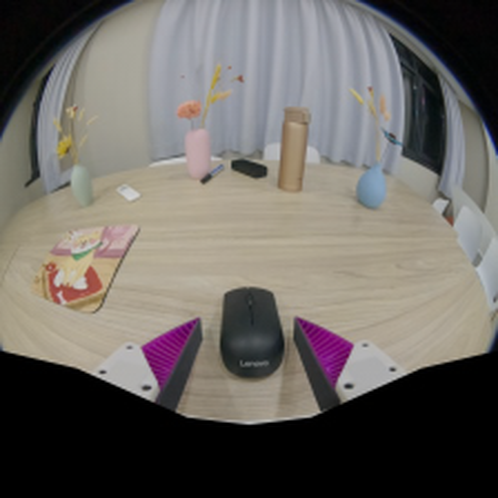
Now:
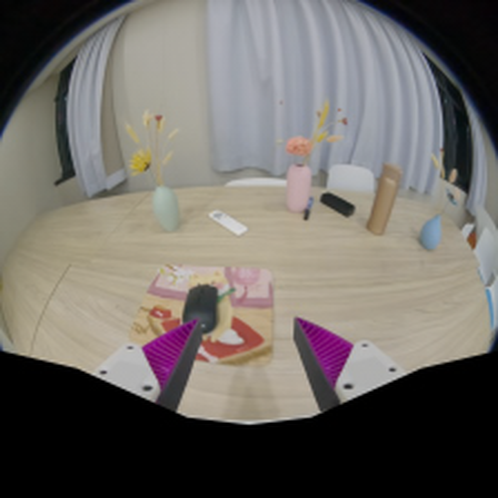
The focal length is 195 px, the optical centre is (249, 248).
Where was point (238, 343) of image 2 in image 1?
[83, 288]
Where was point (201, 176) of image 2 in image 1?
[141, 166]
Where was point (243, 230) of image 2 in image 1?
[135, 196]
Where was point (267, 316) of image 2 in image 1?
[114, 265]
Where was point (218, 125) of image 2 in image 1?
[155, 115]
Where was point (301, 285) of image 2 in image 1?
[162, 237]
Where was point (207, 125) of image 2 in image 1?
[147, 117]
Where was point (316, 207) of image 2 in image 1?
[225, 174]
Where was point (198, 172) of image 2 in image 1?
[139, 162]
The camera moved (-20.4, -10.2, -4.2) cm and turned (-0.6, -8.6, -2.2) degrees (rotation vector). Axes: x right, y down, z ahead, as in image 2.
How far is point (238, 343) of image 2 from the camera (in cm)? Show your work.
In image 1: (83, 288)
Lens distortion: too large to triangulate
Depth by eye: about 28.4 cm
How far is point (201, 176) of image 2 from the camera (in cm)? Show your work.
In image 1: (141, 166)
Lens distortion: too large to triangulate
Depth by eye: about 114.6 cm
